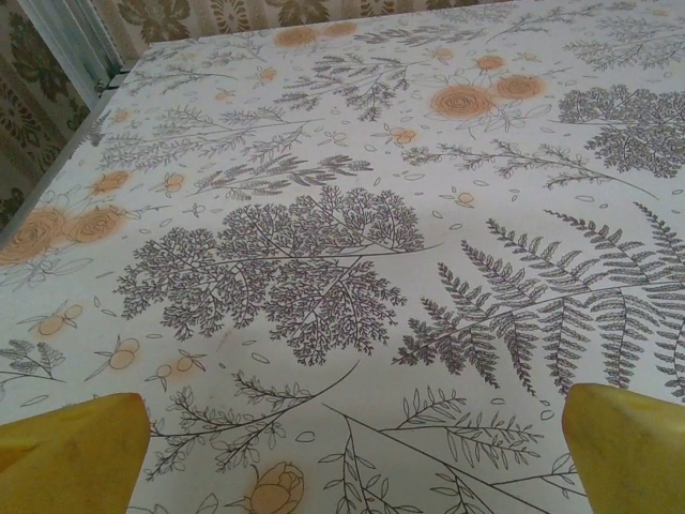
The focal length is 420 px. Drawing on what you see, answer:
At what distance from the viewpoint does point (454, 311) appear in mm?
179

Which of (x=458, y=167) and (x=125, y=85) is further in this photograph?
(x=125, y=85)

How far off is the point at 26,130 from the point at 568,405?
0.442 meters

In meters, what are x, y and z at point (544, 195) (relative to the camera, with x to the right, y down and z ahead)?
(0.103, -0.032, 0.216)

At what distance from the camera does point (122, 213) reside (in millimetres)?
248

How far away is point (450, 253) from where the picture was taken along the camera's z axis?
0.199 m

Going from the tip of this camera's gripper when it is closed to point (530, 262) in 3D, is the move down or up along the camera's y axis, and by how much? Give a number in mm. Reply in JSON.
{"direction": "up", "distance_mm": 32}

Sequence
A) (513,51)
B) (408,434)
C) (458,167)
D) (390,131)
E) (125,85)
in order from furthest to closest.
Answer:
(125,85) → (513,51) → (390,131) → (458,167) → (408,434)

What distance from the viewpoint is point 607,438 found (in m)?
0.079

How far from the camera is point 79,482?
0.073 m

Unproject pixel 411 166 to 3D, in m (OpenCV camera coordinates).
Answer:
(0.038, -0.053, 0.242)

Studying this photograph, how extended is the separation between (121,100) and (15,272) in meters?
0.178

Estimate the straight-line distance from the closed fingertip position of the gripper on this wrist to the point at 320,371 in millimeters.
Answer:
78

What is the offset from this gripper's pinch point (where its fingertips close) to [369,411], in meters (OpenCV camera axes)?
(0.007, 0.024, 0.063)

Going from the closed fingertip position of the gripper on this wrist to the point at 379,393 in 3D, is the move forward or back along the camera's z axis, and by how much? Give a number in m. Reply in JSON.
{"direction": "forward", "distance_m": 0.067}

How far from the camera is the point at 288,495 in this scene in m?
0.142

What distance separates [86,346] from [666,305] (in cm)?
25.3

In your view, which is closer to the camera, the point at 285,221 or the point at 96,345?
the point at 96,345

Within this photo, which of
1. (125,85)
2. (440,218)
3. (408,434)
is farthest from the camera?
(125,85)

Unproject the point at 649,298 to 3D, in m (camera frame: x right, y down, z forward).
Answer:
(0.126, 0.017, 0.172)

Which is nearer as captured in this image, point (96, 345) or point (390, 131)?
point (96, 345)

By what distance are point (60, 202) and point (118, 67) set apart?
239mm

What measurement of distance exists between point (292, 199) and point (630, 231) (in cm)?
17.1

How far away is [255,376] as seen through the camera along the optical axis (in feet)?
0.561

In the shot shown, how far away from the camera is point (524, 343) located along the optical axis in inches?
6.55

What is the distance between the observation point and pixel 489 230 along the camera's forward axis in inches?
8.07

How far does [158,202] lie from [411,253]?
15.5 cm
